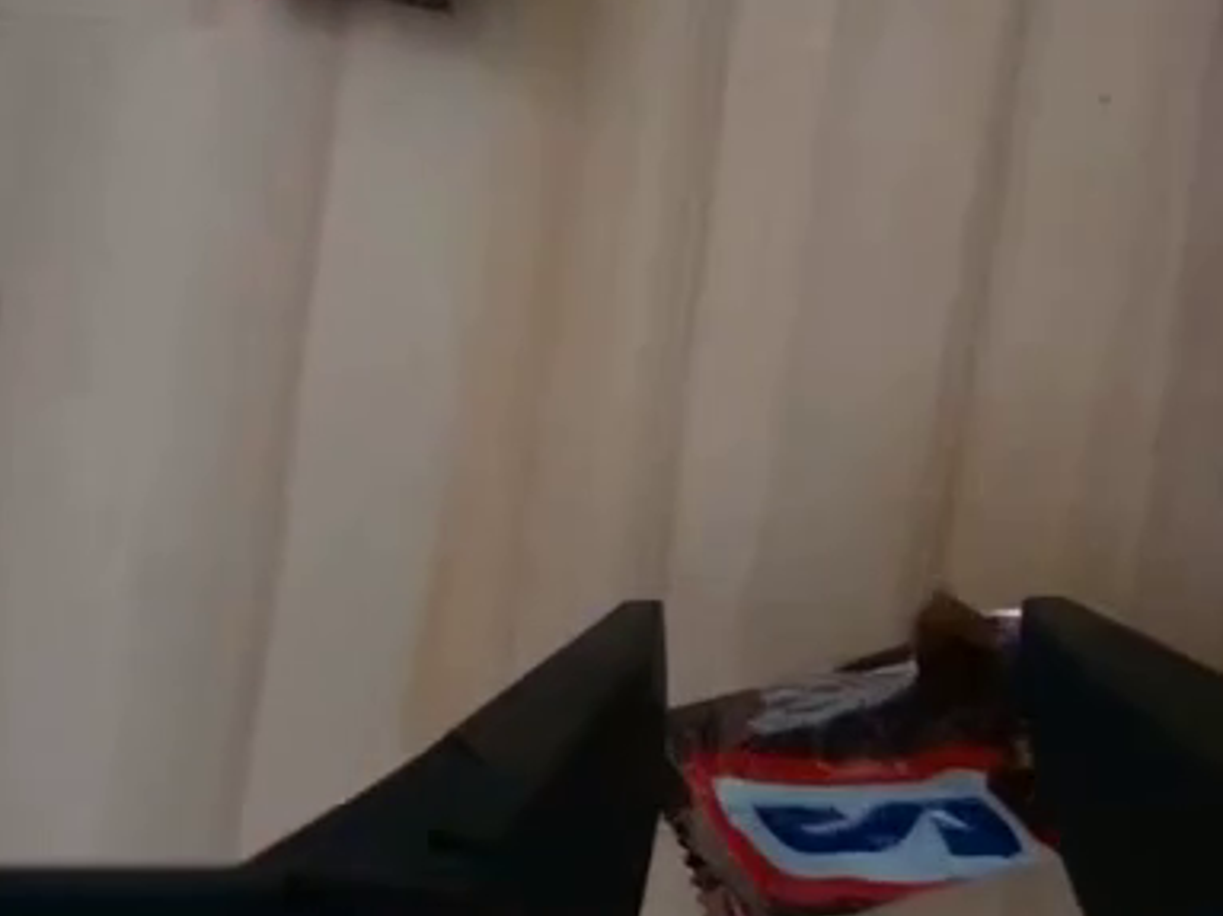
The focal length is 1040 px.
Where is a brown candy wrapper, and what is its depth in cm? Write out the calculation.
Position in the image: (850, 805)
Edges: (677, 834), (1013, 720)
Size in the image = sqrt((1013 - 677)^2 + (834 - 720)^2) = 355 px
Real size: about 4.0 cm
Distance = focal length * real size / size in the image = 1040 * 4.0 / 355 = 11.7 cm
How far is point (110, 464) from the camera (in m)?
0.153
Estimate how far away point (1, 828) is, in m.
0.155
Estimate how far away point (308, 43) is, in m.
0.149
